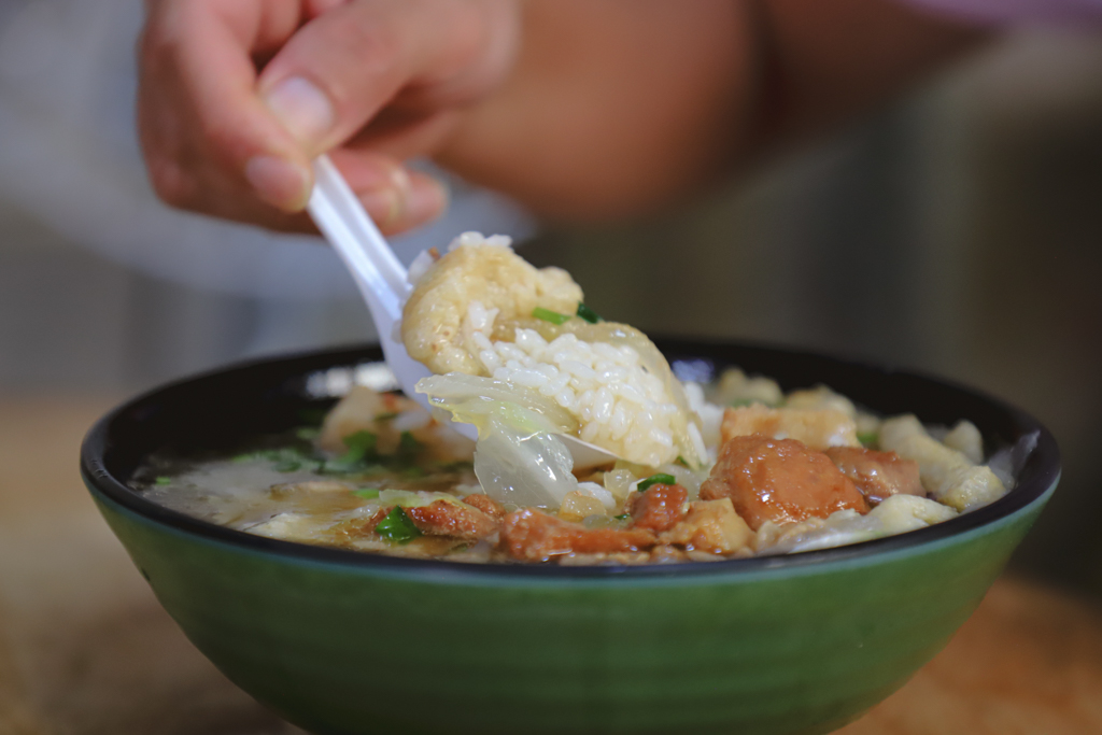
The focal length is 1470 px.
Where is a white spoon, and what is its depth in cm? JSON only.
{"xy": [391, 290], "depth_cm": 29.1}
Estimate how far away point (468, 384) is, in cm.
24.8
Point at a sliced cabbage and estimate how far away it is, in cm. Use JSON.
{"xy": [510, 438], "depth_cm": 24.1}
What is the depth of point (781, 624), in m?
0.197
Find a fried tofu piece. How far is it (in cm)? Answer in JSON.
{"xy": [483, 286], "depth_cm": 26.1}
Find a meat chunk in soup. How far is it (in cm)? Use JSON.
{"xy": [779, 480], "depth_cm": 23.4}
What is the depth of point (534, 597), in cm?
19.0
